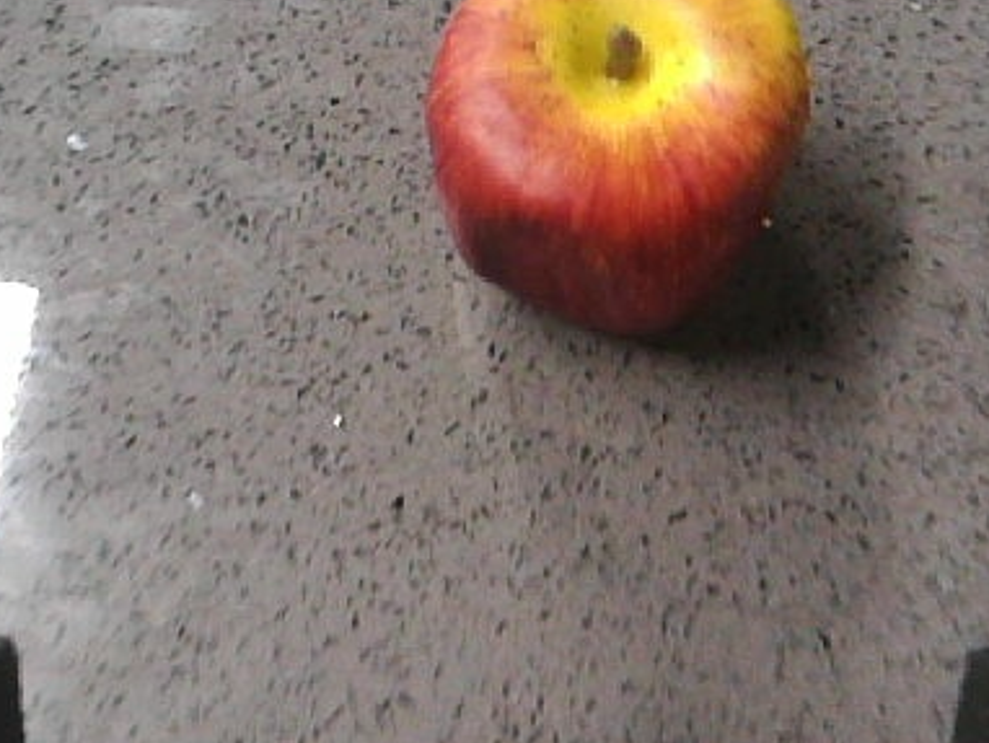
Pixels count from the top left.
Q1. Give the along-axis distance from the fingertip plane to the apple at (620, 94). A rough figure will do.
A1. Roughly 12 centimeters

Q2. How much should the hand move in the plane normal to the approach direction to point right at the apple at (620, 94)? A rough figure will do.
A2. 2 centimeters to the right and 4 centimeters up

